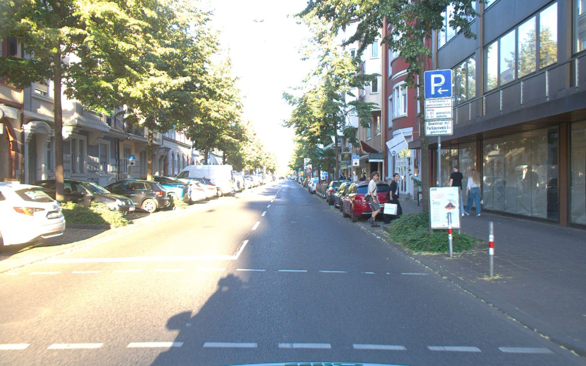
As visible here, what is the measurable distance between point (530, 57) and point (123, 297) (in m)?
14.8

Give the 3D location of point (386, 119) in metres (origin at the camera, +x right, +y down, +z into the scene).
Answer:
(6.82, -4.44, 37.73)

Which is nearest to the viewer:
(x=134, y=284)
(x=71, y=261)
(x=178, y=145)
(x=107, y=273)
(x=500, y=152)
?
(x=134, y=284)

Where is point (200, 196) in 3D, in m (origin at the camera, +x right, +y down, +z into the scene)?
(-5.95, 0.96, 30.26)

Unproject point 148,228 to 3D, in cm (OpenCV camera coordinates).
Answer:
(-481, 151, 1593)

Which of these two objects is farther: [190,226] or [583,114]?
[190,226]

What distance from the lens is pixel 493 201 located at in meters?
18.5

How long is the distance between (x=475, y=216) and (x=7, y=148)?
20.2 metres

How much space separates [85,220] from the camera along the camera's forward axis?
619 inches

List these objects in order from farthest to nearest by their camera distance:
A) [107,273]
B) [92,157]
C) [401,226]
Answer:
[92,157] > [401,226] > [107,273]

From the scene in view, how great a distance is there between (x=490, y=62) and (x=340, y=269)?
14.1 meters

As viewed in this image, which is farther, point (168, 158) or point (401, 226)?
point (168, 158)

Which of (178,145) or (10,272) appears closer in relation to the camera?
(10,272)

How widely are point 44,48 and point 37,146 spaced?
1264 centimetres

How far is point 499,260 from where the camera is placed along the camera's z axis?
917cm

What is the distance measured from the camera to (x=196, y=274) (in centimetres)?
793

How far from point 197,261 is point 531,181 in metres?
11.4

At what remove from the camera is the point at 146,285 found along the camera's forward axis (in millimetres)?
7144

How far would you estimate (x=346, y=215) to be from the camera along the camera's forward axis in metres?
21.5

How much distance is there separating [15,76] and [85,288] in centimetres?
1100

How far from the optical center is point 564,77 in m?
13.6

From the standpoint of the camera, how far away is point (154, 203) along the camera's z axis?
22644 mm

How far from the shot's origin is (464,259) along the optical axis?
9482 mm
